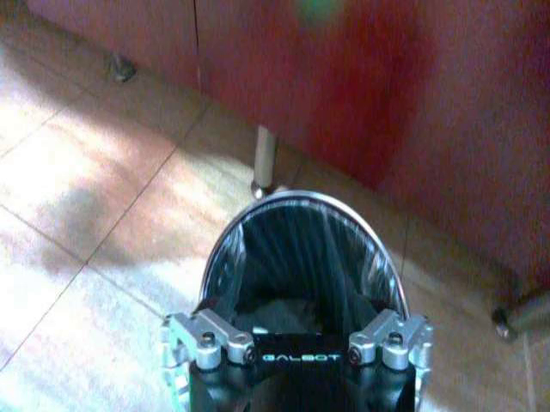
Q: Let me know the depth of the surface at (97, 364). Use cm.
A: 46.2 centimetres, roughly.
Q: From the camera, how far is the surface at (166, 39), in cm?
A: I'd say 50.2 centimetres.
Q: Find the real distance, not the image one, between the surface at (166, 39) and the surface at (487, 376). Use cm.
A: I get 78.7 centimetres.
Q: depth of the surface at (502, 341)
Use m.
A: 0.599 metres from the camera.
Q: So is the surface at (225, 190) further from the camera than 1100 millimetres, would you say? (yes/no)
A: no
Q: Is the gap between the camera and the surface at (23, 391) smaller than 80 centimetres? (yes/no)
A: yes
